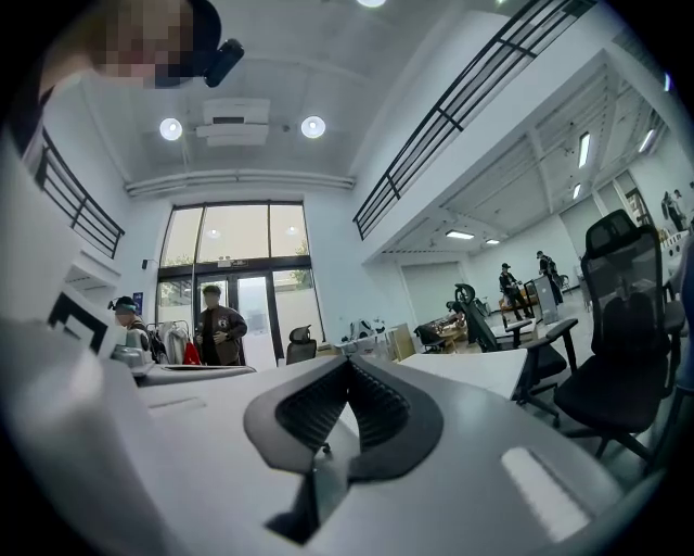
Relative to the camera, the surface at (204, 269) is deeper than the surface at (411, 218) by 1.4 ft.
From the lens, the surface at (222, 216) is about 10.8 ft away.
The estimated depth of the surface at (386, 179) from the camera is 9.8 ft.
The range from the camera to the surface at (412, 348) is 11.5 ft.
Straight-line distance, the surface at (222, 216) to the surface at (204, 269): 4.7 ft.
In camera coordinates, the surface at (321, 277) has a depth of 11.4 ft.
The z-distance from the camera to the surface at (497, 249) is 13.7 ft.
